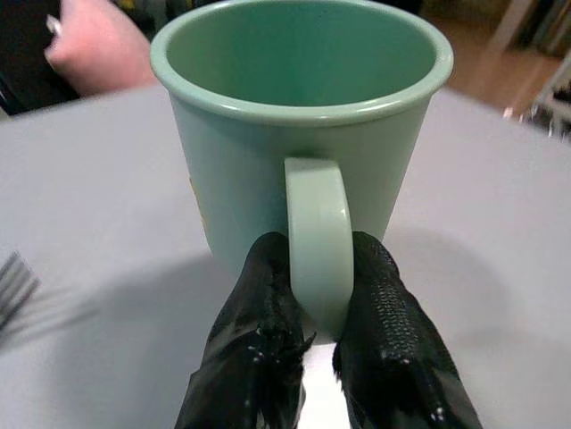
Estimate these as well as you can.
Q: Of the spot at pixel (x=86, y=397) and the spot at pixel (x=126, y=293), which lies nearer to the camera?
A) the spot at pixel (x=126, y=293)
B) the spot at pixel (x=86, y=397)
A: B) the spot at pixel (x=86, y=397)
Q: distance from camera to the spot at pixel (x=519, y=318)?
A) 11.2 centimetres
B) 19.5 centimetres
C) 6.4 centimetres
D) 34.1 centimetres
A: B) 19.5 centimetres
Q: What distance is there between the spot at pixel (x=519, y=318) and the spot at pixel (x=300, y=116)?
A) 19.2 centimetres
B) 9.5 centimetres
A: A) 19.2 centimetres
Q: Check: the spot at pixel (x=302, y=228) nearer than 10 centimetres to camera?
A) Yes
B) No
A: A) Yes
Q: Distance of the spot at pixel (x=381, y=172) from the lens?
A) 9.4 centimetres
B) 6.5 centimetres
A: A) 9.4 centimetres
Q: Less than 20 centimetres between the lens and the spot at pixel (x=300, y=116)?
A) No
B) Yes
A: B) Yes
